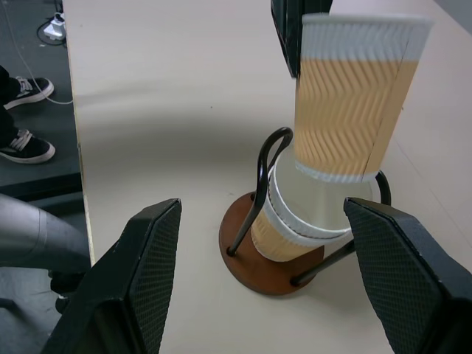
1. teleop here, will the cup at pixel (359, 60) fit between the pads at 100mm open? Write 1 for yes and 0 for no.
1
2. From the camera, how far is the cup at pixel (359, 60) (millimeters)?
It's 129mm away.
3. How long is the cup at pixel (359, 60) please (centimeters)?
close to 8.3cm
